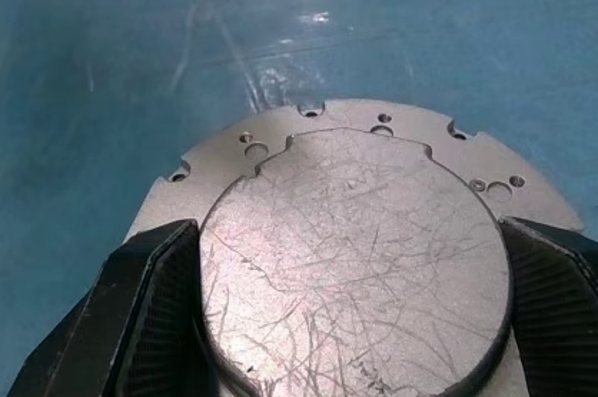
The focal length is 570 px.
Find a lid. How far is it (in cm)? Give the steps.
Pixel: (354, 276)
Edge pixels: (221, 369), (482, 202)
Apparent span = √((482 − 221)² + (369 − 202)²) = 310 px
Actual span ≈ 5.3 cm
Depth = focal length × actual span ÷ apparent span = 570 × 5.3 ÷ 310 = 9.7 cm
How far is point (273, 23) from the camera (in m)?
0.213
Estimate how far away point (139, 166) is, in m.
0.179
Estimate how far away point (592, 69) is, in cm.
17.8
